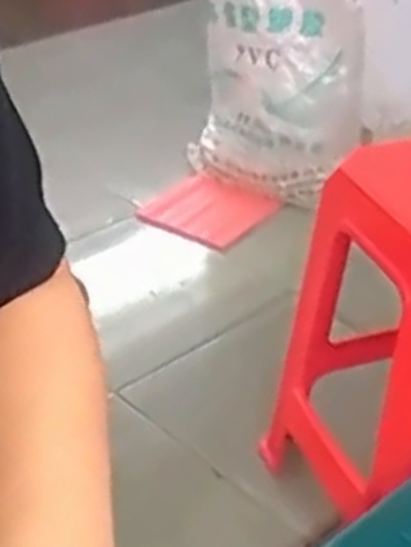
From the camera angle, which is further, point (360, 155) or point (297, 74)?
point (297, 74)

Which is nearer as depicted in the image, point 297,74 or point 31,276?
point 31,276

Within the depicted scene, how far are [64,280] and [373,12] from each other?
4.879ft

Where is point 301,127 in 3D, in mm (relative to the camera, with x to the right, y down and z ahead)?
(177, -271, 1817)

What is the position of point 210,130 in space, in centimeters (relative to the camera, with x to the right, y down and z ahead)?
(1.1, -29.5, 200.7)

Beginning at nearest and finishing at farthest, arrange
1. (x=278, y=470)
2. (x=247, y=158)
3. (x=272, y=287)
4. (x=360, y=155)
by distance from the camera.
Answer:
(x=360, y=155), (x=278, y=470), (x=272, y=287), (x=247, y=158)

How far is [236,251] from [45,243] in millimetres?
1434

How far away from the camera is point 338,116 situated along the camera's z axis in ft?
6.001

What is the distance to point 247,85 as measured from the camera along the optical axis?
6.108ft

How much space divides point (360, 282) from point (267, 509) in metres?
0.422

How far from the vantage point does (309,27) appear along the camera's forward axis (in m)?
1.762

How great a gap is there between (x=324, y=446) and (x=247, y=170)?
2.848ft

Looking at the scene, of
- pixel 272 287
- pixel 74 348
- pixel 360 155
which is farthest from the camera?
pixel 272 287

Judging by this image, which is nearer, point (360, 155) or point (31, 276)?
point (31, 276)

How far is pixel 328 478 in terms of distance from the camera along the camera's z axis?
3.737ft

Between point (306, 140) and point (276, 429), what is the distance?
0.655 metres

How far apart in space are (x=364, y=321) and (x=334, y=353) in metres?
0.242

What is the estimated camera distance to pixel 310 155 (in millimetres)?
1831

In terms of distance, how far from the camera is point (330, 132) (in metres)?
1.832

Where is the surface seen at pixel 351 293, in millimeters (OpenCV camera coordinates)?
(233, 31, 1575)

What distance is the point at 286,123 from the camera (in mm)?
1820

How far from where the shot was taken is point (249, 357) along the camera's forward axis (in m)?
1.626

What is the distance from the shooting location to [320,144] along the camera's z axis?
1826 millimetres
